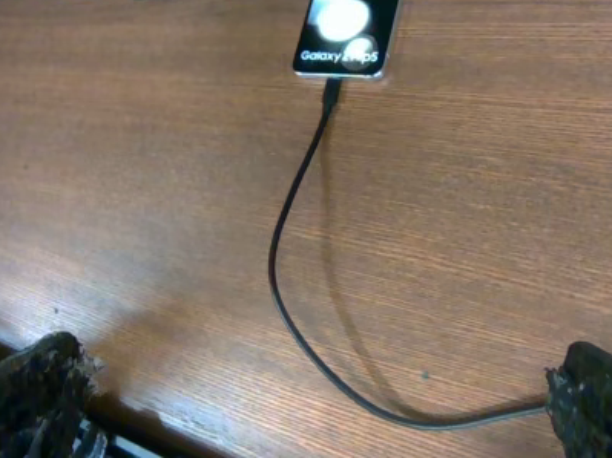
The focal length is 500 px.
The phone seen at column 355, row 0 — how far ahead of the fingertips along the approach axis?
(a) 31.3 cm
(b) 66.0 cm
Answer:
(a) 31.3 cm
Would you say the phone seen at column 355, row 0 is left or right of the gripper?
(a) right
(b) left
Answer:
(a) right
